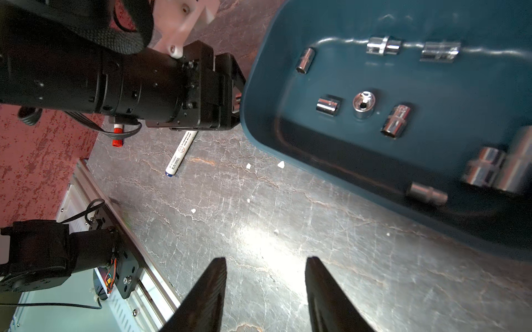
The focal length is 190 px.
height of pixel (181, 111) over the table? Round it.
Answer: It's 11 cm up.
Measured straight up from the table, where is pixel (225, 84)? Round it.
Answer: It's 9 cm up.
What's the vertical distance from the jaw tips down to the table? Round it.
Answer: The tips are 13 cm up.
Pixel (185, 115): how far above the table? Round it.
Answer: It's 11 cm up.
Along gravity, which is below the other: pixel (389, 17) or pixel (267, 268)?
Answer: It's pixel (267, 268).
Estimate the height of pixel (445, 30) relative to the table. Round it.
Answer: It's 2 cm up.
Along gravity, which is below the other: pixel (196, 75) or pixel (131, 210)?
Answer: Pixel (131, 210) is lower.
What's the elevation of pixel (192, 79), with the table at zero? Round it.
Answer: It's 12 cm up.
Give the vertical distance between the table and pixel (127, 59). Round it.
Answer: It's 16 cm up.
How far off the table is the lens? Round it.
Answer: It's 22 cm up.
